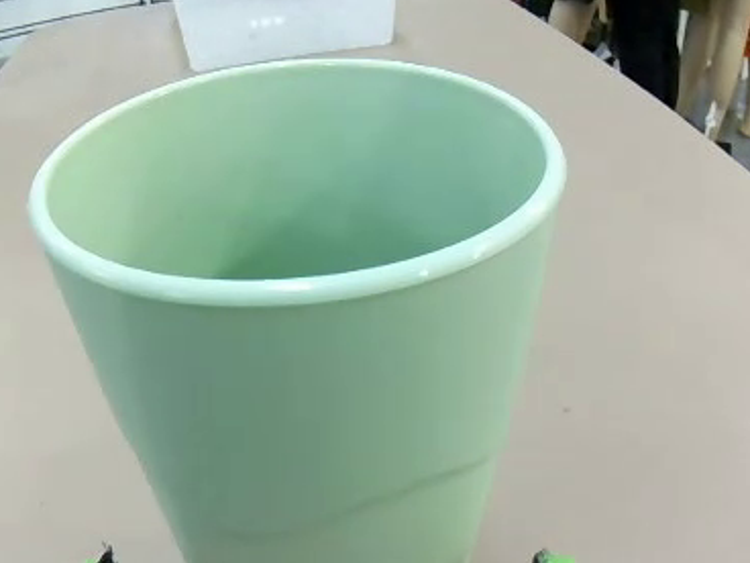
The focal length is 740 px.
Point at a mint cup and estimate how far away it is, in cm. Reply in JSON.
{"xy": [298, 249], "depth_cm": 16.7}
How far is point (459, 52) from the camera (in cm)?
62.6
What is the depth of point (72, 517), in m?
0.259
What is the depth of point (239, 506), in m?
0.116
